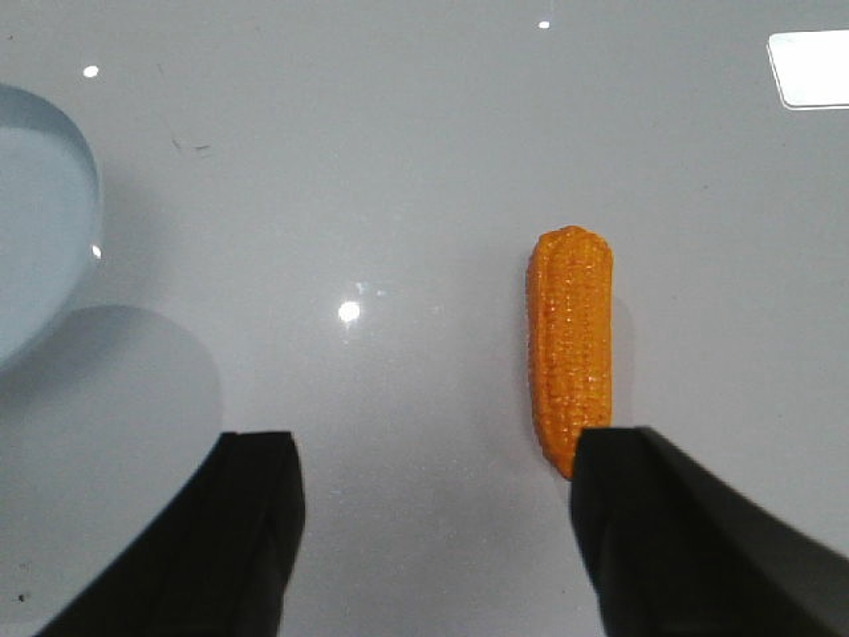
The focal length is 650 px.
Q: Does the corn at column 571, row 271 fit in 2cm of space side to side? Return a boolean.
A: false
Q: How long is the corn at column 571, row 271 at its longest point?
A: About 13.3cm, I think.
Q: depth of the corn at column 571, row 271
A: Around 34.2cm.
